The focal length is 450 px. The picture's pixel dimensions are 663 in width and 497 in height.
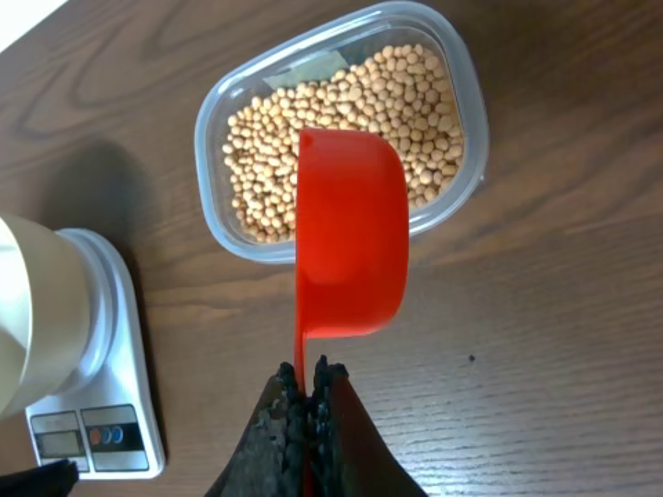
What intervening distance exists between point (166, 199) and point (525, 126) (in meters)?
0.27

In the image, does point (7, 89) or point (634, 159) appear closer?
point (634, 159)

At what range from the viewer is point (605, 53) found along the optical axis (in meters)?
0.25

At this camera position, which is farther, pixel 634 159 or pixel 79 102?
pixel 79 102

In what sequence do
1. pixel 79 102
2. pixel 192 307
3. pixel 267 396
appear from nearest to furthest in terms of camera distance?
pixel 267 396 → pixel 192 307 → pixel 79 102

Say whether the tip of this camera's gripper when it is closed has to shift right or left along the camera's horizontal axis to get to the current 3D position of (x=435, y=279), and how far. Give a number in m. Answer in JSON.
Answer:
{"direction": "right", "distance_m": 0.071}

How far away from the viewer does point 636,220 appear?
9.62 inches

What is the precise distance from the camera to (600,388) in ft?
0.81

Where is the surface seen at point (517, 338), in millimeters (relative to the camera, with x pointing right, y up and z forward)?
(105, -52, 264)

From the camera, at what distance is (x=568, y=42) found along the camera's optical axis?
10.22 inches

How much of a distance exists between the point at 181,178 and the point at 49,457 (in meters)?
0.29

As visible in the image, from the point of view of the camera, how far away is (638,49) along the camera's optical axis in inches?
9.72

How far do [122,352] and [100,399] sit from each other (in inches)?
1.99

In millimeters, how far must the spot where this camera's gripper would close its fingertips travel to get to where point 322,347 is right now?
217

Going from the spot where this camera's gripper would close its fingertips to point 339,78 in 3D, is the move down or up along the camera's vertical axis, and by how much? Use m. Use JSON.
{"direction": "up", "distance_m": 0.133}

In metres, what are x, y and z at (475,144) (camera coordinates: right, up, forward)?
(0.065, 0.048, 0.210)

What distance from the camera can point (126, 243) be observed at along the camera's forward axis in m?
0.39

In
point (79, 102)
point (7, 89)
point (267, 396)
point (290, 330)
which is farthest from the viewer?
point (7, 89)

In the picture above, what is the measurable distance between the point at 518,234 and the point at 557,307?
0.148 ft

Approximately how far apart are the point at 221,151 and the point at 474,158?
14.8 cm

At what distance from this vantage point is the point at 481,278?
0.27 m

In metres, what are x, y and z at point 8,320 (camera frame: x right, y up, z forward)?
(-0.295, -0.067, 0.385)

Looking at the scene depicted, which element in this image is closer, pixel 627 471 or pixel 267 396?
pixel 267 396

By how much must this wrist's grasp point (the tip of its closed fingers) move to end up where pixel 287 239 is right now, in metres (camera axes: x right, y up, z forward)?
(-0.018, 0.040, 0.164)

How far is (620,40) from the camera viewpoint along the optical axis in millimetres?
250

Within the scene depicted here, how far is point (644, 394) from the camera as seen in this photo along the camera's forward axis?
0.24 metres

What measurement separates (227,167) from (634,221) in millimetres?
227
